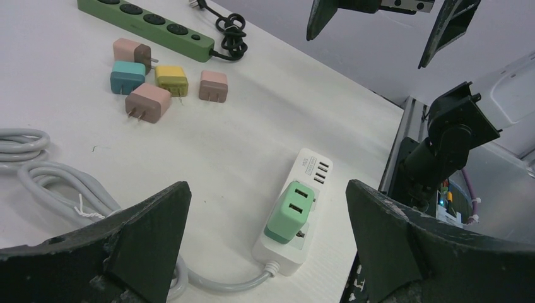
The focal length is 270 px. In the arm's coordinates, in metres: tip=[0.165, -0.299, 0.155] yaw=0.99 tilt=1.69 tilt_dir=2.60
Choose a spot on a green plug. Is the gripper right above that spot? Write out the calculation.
Green plug: at (291, 211)
Where the gripper would land: (225, 283)
Error right in the picture ≈ 0.039 m
Error up in the picture ≈ 0.037 m
Picture right, in the arm's axes = (cos(yaw), sin(yaw)) = (cos(0.99), sin(0.99)) = (0.549, 0.836)
Picture up, in the arm's axes = (-sin(yaw), cos(yaw)) = (-0.836, 0.549)
Move = error right * picture right + error up * picture up = 0.039 * (0.549, 0.836) + 0.037 * (-0.836, 0.549) = (-0.010, 0.053) m
New position = tip + move = (0.165, -0.299) + (-0.010, 0.053) = (0.155, -0.246) m
Distance to move = sqrt((-0.010)^2 + 0.053^2) = 0.054 m
Lined up (within 0.02 m)? 0.054 >= 0.02, so no
